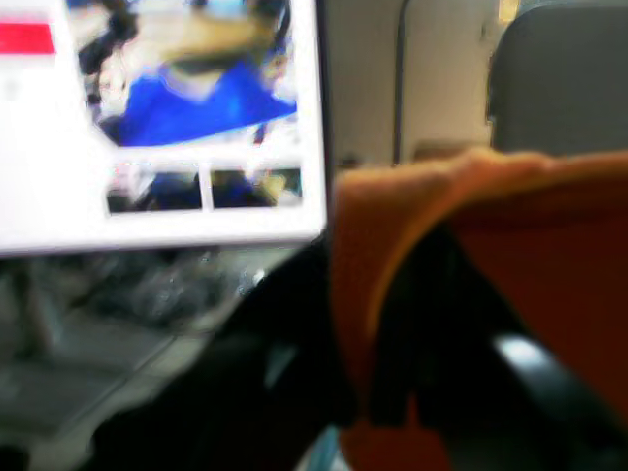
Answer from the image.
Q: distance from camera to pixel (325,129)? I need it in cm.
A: 64.0
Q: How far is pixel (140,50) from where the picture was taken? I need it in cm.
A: 61.4
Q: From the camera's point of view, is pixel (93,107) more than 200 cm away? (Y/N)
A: N
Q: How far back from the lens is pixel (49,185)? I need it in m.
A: 0.655
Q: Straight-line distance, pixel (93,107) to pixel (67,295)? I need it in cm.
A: 38.3
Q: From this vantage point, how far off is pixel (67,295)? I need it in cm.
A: 89.9
